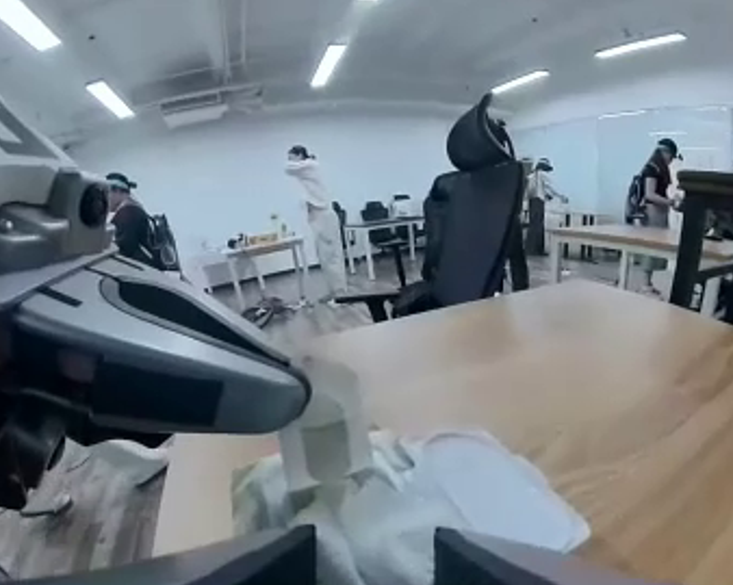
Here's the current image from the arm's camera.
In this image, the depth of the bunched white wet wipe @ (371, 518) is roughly 10.5 centimeters.
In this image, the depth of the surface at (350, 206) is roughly 589.9 centimeters.
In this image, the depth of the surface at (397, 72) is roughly 532.3 centimeters.
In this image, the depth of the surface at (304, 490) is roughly 12.1 centimeters.
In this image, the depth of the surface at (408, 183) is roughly 609.8 centimeters.
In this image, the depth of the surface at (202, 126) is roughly 486.5 centimeters.
